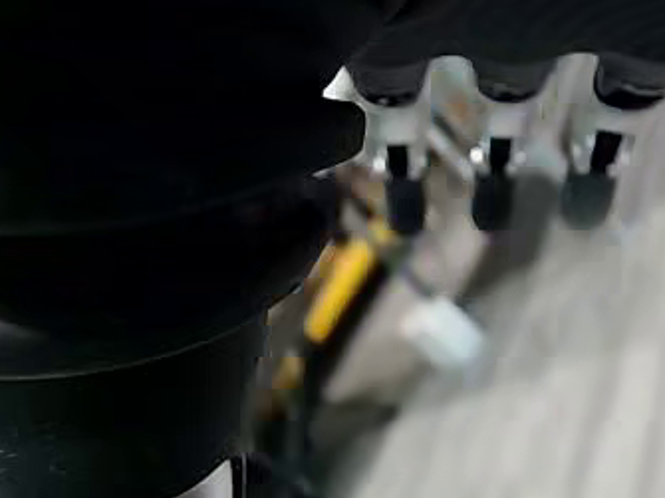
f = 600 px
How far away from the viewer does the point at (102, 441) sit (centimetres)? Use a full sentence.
In this image, the depth of the point at (102, 441) is roughly 7.3 cm.

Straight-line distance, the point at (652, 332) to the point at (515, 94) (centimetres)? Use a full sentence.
A string stretched from the point at (652, 332) to the point at (515, 94) would measure 92.6 cm.

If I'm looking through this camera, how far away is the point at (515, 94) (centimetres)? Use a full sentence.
The camera sees the point at (515, 94) at a depth of 13.1 cm.

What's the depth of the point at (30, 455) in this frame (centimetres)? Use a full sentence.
The depth of the point at (30, 455) is 7.2 cm.

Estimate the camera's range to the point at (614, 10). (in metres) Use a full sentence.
The distance from the camera to the point at (614, 10) is 0.078 m.

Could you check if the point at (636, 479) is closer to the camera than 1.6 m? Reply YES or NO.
YES

